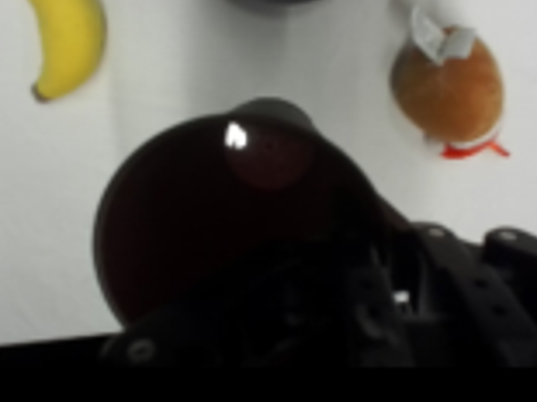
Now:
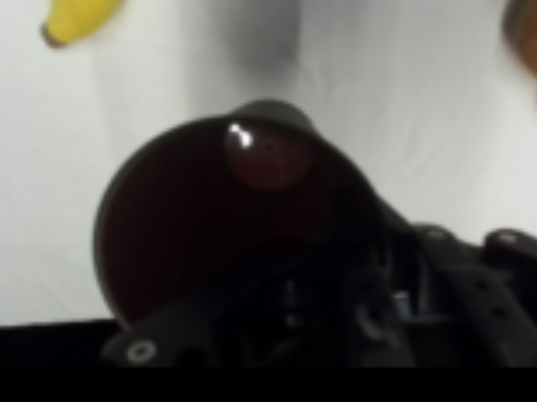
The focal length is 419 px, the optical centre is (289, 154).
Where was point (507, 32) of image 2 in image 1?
[393, 92]
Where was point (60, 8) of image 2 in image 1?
[49, 72]
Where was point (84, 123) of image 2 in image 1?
[62, 161]
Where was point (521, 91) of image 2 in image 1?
[409, 136]
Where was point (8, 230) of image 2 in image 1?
out of view
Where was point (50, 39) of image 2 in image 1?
[38, 95]
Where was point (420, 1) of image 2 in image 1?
[326, 67]
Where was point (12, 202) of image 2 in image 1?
out of view
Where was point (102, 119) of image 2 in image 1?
[77, 158]
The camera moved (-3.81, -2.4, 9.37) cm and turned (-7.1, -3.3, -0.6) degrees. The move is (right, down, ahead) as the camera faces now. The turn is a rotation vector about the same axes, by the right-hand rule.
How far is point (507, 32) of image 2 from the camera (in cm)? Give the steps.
Match in image 1: (393, 92)
Lens distortion: small
Corrected for the turn = (393, 92) rotated by (7.1, 3.3, 0.6) degrees = (423, 37)
Parallax in x = 423 - 507 = -84 px
Pixels from centre = 423 - 289 = 134 px
Depth = (focal length * move right - pixels from centre * move ahead) / parallax = (419 * (-3.81) - 134 * 9.37) / (-84) = (-1596.39 - 1255.58) / (-84) = -2851.97 / (-84) = 34.0 cm
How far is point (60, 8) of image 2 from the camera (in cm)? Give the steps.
Match in image 1: (49, 72)
Lens distortion: small
Corrected for the turn = (49, 72) rotated by (7.1, 3.3, 0.6) degrees = (74, 17)
Parallax in x = 74 - 60 = 14 px
Pixels from centre = 74 - 289 = -215 px
Depth = (focal length * move right - pixels from centre * move ahead) / parallax = (419 * (-3.81) - (-215) * 9.37) / 14 = (-1596.39 - (-2014.55)) / 14 = 418.16 / 14 = 29.9 cm
